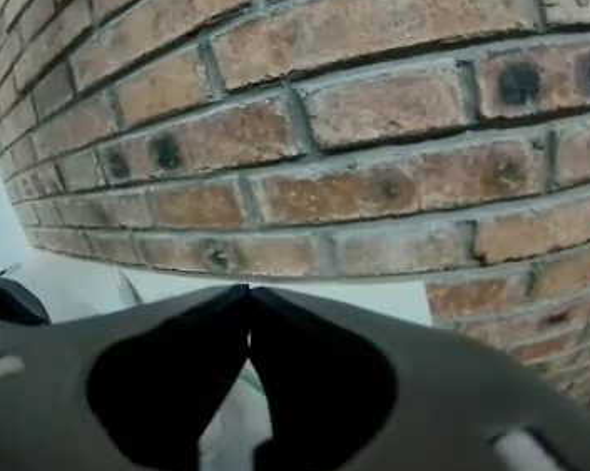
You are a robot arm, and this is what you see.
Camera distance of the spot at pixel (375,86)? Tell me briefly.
Looks like 6.0 in.

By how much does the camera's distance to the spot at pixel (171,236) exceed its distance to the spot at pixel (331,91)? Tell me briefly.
Approximately 4.5 in.

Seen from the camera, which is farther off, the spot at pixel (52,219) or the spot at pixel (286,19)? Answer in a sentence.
I think the spot at pixel (52,219).

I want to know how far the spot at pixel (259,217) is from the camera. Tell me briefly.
9.0 in or so.

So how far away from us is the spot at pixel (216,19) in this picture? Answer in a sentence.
I'd say 5.4 in.

